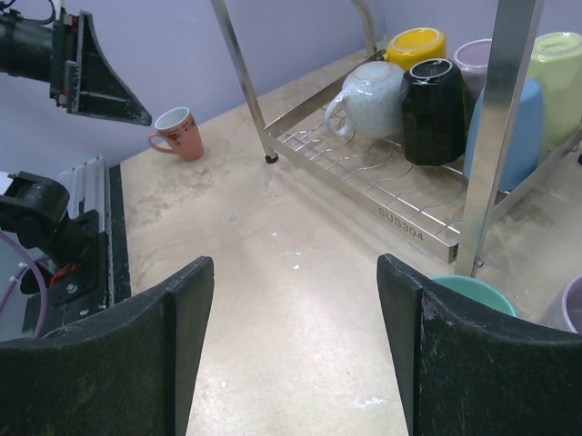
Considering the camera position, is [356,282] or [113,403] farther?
[356,282]

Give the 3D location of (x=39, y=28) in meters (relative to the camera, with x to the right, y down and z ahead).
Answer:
(-0.260, -0.196, 0.356)

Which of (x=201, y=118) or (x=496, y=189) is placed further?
(x=201, y=118)

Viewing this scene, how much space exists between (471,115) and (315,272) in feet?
0.914

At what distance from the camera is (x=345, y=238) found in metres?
0.483

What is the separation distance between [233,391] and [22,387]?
372 mm

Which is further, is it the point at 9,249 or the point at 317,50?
the point at 317,50

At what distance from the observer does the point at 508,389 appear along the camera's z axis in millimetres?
59

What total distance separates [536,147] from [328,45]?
0.600 metres

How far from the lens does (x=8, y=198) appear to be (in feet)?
1.539

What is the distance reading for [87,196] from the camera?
2.354 ft

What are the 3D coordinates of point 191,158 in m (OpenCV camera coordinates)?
(-0.208, -0.127, 0.701)

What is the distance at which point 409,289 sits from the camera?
105 mm

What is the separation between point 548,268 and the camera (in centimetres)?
38.3

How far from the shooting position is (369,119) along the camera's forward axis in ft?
1.648

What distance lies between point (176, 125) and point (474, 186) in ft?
1.709

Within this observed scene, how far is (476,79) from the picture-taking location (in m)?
0.429

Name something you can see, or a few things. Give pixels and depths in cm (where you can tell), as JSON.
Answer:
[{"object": "teal cup", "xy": [473, 292]}, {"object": "pink cup", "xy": [177, 133], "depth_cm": 64.6}]
